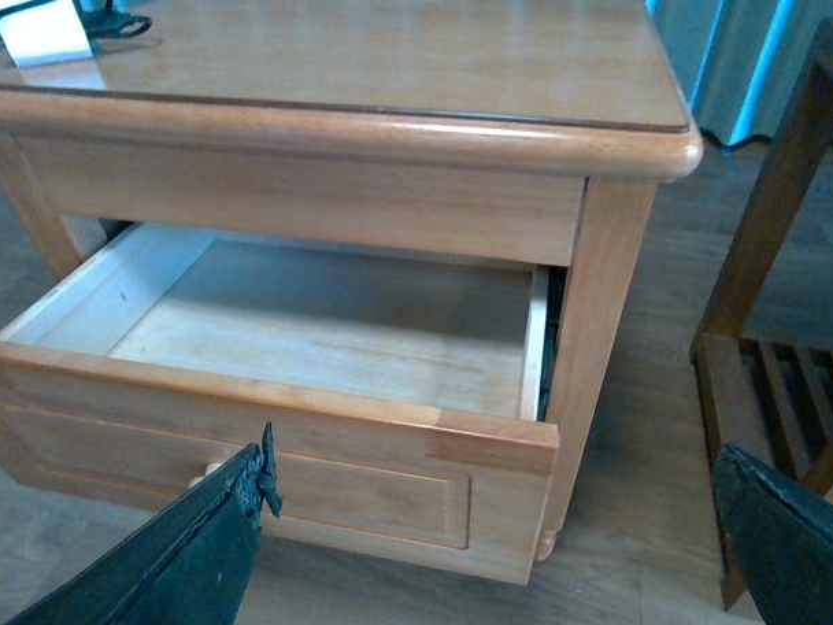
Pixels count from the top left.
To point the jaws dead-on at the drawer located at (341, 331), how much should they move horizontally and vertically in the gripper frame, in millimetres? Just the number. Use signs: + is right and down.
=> -89, 159
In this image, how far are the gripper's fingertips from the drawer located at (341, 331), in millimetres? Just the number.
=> 374
